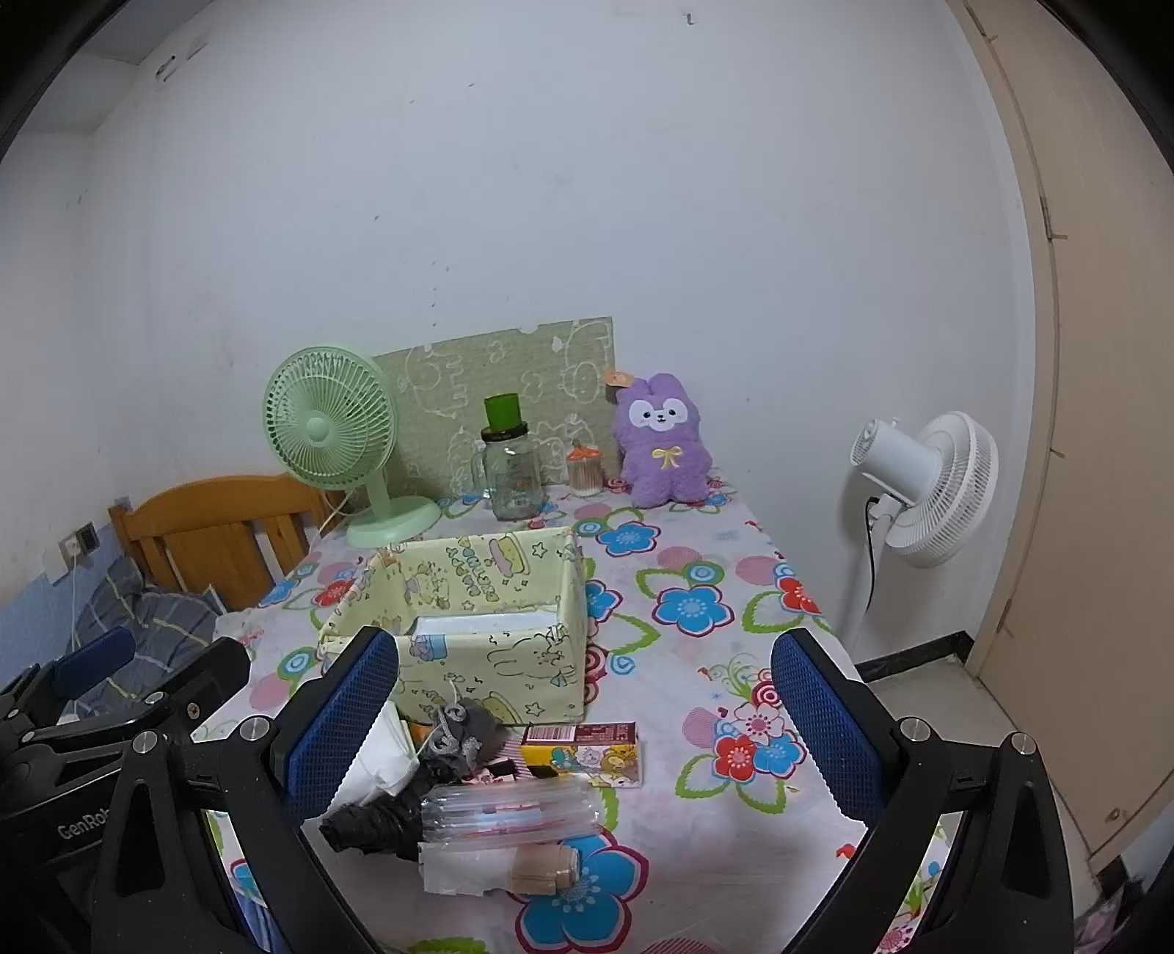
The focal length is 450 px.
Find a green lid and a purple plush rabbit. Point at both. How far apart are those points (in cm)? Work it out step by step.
Green lid: pixel (503, 412), depth ≈ 63.8 cm
Purple plush rabbit: pixel (658, 422), depth ≈ 66.9 cm
Difference in the image plane ≈ 22.9 cm
Depth difference = 66.9 - 63.8 = 3.1 cm
Distance = √(difference in the image plane² + depth difference²) = √(22.9² + 3.1²) = 23.1 cm
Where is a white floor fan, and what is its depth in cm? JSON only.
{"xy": [939, 478], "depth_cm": 57.9}
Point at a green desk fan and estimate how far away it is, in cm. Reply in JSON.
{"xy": [328, 398], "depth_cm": 53.0}
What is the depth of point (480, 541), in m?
0.422
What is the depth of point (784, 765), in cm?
25.0
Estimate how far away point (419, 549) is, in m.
0.423
